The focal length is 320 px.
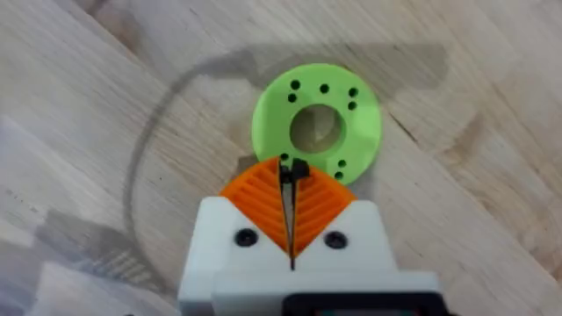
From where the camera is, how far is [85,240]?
24.3cm

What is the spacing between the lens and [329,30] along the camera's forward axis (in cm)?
21.7

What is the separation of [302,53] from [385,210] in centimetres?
13.4

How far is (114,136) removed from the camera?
8.92 inches

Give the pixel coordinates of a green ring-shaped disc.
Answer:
[318,123]

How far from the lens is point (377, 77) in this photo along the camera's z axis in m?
0.23

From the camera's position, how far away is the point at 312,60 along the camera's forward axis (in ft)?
0.73

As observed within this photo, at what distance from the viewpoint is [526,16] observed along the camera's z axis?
221 millimetres

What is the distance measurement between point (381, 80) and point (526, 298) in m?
0.23

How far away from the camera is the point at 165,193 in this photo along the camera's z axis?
0.780 feet

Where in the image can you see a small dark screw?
(294, 171)

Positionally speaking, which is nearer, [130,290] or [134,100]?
[134,100]

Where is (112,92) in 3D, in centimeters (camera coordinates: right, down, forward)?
(-11.8, -4.2, 22.0)

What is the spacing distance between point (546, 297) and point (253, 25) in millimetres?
327

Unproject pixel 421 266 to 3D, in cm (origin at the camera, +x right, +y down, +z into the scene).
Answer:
(11.2, 9.2, 26.2)

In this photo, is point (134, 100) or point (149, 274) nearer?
point (134, 100)

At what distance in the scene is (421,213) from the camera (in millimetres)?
251

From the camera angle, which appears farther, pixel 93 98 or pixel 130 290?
pixel 130 290

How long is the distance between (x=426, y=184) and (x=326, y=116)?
0.10m
